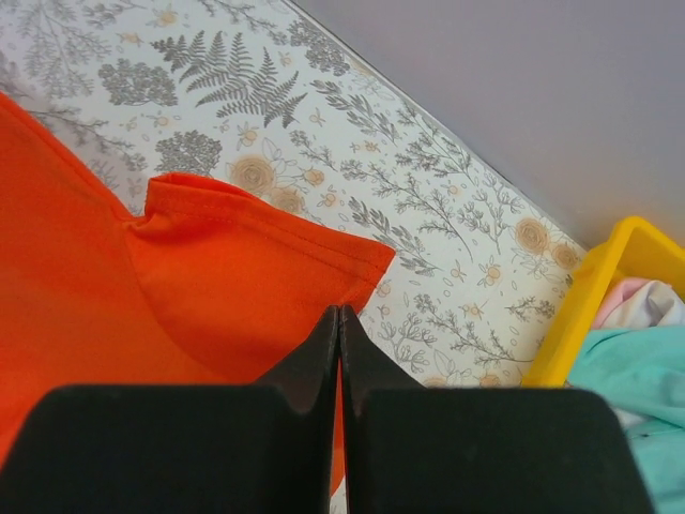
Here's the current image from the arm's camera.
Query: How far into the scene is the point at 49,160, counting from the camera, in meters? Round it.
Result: 0.28 m
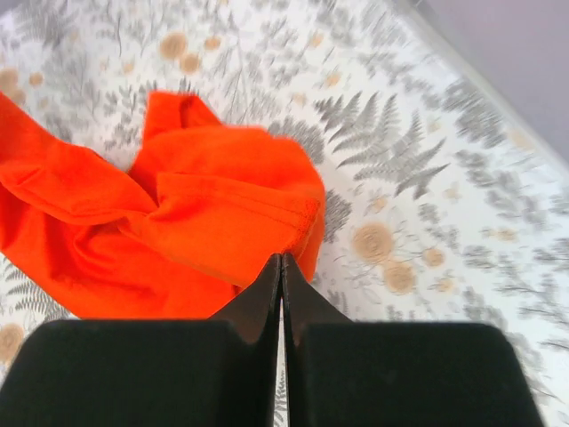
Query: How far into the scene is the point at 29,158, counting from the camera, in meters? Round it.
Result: 0.34 m
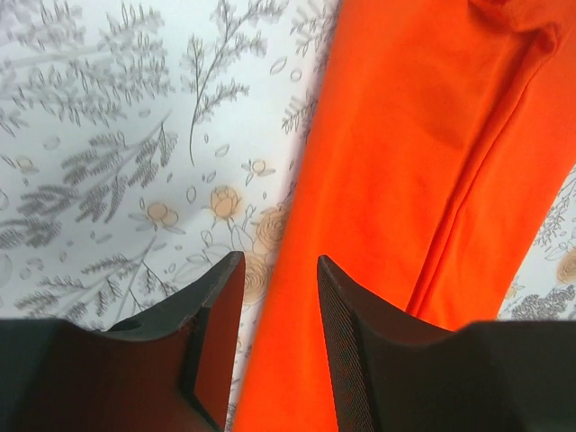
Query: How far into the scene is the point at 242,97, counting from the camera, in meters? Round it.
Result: 0.19 m
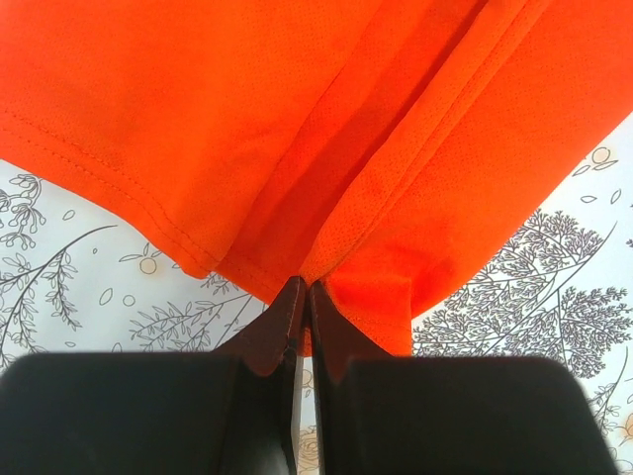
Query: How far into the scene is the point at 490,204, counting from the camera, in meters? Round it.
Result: 0.17 m
